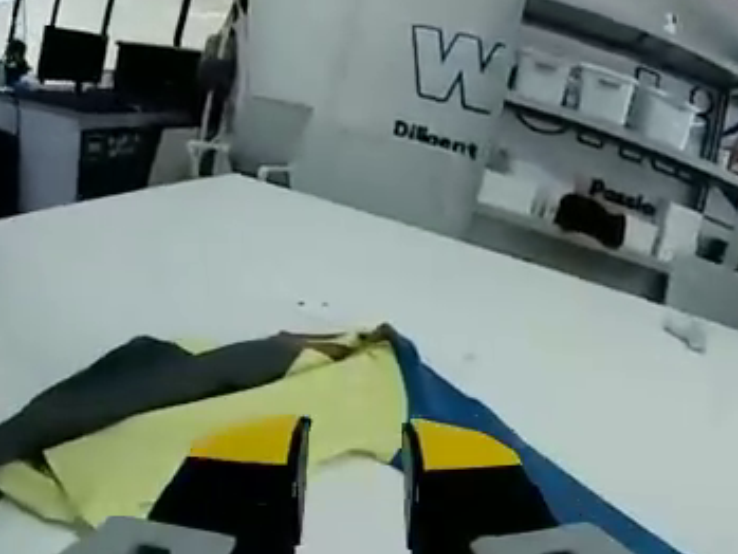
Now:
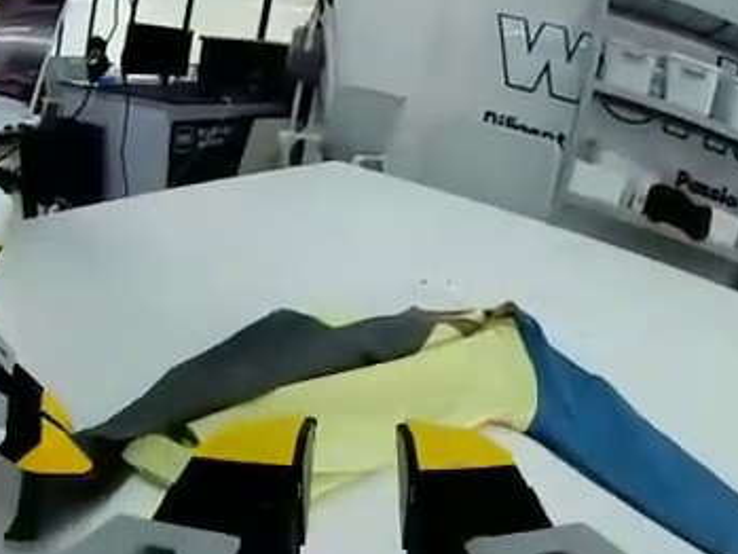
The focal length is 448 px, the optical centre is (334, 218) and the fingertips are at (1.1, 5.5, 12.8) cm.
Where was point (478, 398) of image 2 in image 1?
[342, 426]
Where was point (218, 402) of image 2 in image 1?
[72, 431]
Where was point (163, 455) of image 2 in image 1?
[23, 482]
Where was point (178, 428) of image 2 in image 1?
[37, 455]
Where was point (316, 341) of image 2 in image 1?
[175, 368]
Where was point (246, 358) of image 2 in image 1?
[104, 386]
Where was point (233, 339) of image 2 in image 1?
[94, 366]
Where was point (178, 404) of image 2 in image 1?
[34, 433]
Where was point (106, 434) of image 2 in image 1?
out of view
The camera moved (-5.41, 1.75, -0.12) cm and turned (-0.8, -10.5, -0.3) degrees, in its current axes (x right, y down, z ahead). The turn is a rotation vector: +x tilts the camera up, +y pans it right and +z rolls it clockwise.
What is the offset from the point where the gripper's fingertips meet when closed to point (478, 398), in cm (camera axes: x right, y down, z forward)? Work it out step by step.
In image 1: (342, 426)
Lens distortion: too large to triangulate
Depth ≈ 35.0 cm
Right of the camera ≈ 12.5 cm
Down from the camera ≈ 15.6 cm
From the fingertips = (right, down, depth) - fingertips = (12.5, 15.6, 35.0) - (1.1, 5.5, 12.8) = (11.4, 10.1, 22.2) cm
Between the fingers? no
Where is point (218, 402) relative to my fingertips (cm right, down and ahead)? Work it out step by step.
In image 1: (72, 431)
Lens distortion: too large to triangulate
Depth ≈ 27.3 cm
Right of the camera ≈ -7.7 cm
Down from the camera ≈ 12.3 cm
From the fingertips = (right, down, depth) - fingertips = (-7.7, 12.3, 27.3) - (1.1, 5.5, 12.8) = (-8.8, 6.8, 14.5) cm
Between the fingers? no
